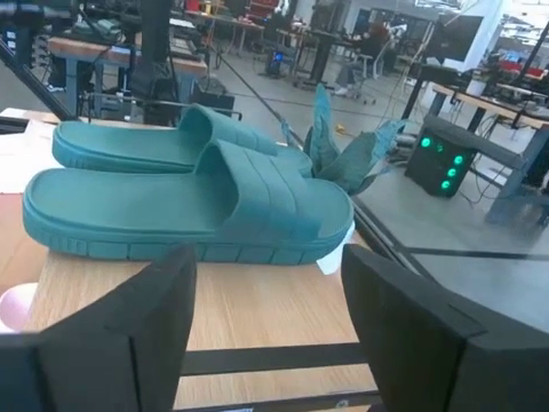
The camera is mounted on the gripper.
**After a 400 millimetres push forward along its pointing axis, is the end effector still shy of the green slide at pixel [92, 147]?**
no

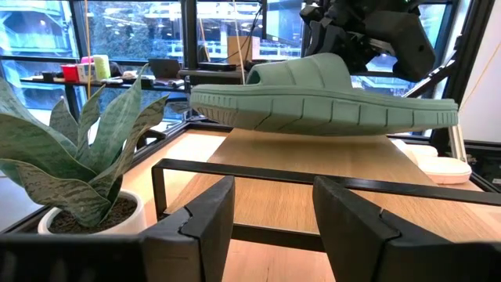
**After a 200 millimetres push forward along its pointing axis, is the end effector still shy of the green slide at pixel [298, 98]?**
no

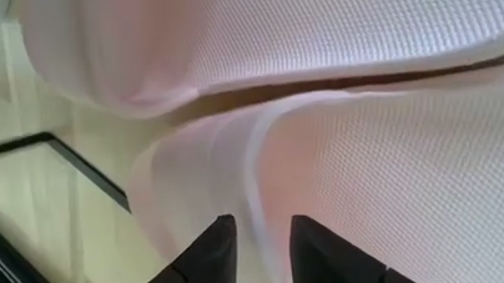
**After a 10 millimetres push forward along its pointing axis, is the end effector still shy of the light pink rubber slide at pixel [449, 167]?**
yes

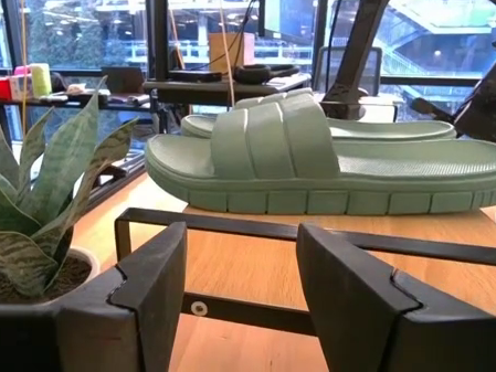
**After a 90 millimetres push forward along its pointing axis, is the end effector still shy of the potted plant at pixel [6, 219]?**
yes

